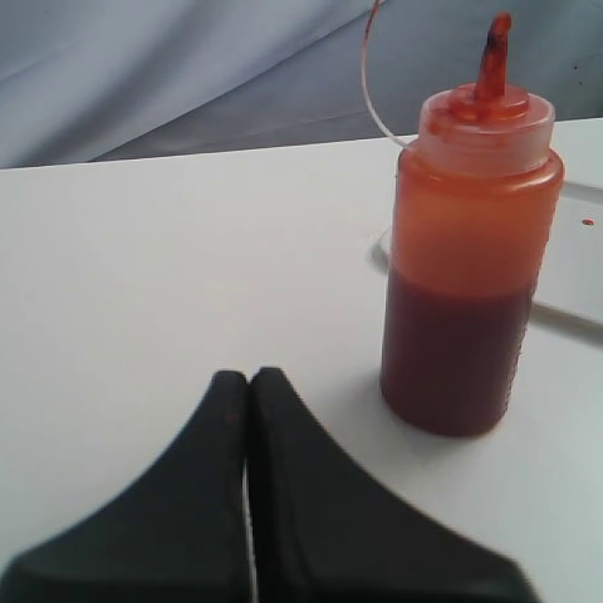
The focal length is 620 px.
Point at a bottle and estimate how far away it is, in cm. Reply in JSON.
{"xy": [479, 175], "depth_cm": 26.7}
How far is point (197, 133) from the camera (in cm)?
121.8
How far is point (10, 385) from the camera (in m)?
0.405
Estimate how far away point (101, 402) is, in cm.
38.5
